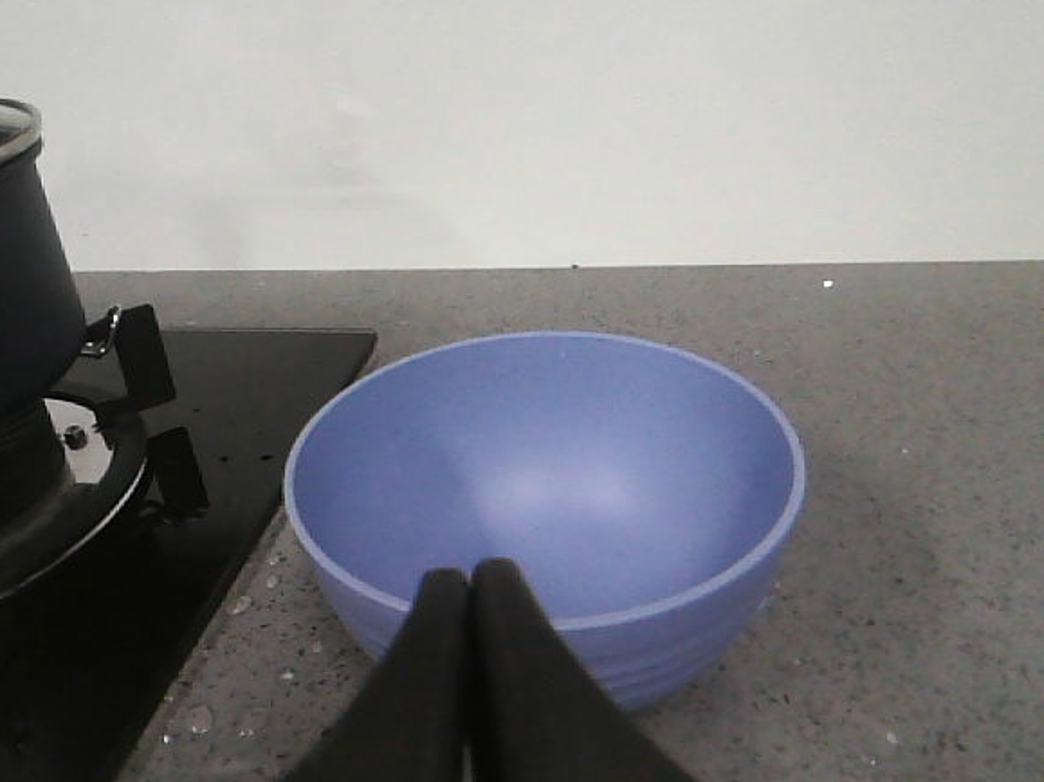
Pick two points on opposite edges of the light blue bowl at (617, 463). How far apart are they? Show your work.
Physical size ~ 13.8 cm
Edges: (291, 454), (777, 552)
Size in pixels = sqrt((777 - 291)**2 + (552 - 454)**2) = 496 px
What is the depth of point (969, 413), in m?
0.383
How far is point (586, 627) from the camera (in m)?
0.194
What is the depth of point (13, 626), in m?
0.307
